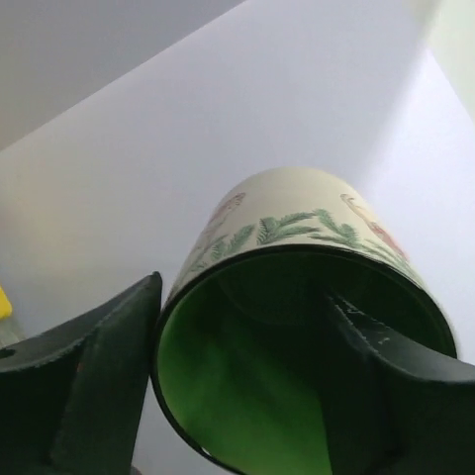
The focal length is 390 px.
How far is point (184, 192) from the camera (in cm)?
69.2
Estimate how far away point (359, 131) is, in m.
0.683
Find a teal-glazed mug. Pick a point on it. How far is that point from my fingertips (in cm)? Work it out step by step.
Where the fingertips would meet: at (234, 286), depth: about 14.9 cm
Teal-glazed mug: at (235, 351), depth: about 18.0 cm
Ahead = object depth - fingertip depth = 18.0 - 14.9 = 3.1 cm
Right of the fingertips: about -0.1 cm
Down from the fingertips: about 3.4 cm
Distance = sqrt(ahead^2 + right^2 + down^2) = sqrt(3.1^2 + (-0.1)^2 + 3.4^2) = 4.6 cm
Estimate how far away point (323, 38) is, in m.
0.697
